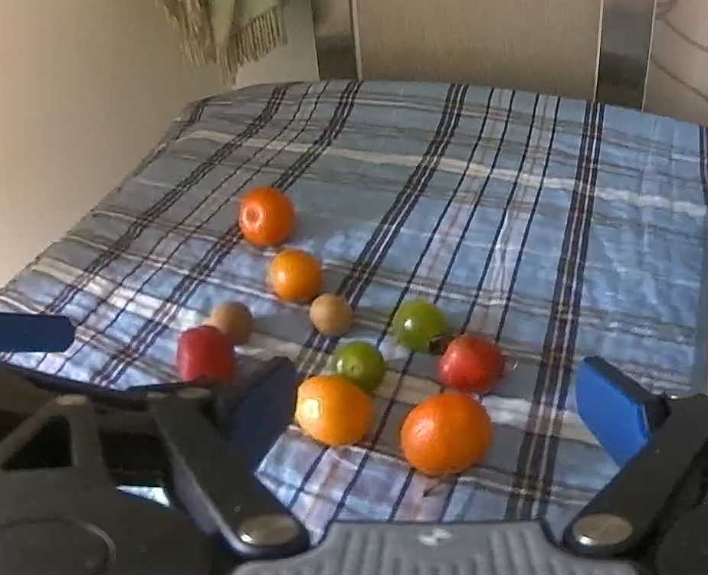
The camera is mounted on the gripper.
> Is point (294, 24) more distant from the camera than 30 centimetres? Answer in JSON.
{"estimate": true}
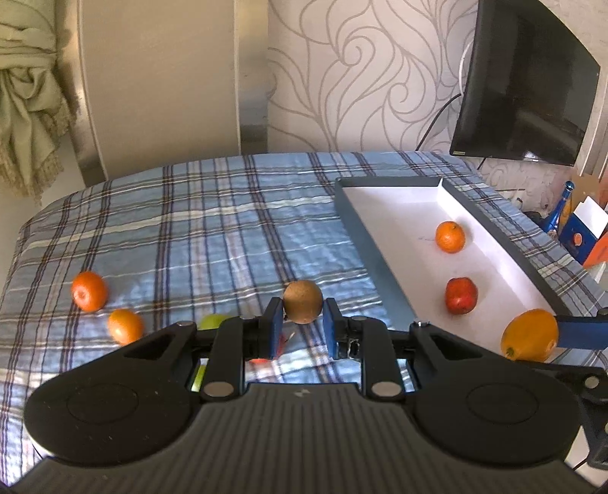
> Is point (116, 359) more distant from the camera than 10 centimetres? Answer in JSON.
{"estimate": false}
